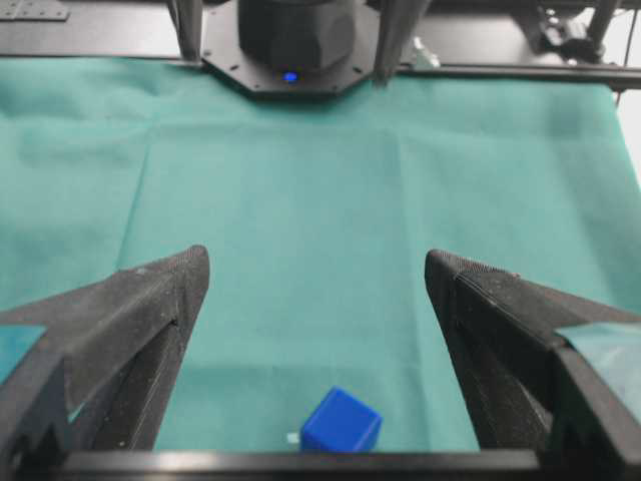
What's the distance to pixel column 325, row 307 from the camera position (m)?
0.493 metres
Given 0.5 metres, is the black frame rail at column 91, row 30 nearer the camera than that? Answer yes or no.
no
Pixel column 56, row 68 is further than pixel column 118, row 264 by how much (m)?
0.145 metres
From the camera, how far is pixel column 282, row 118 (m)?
0.631 metres
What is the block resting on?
A cloth-covered table
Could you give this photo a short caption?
Robot gripper above a block on a cloth
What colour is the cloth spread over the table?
Teal green
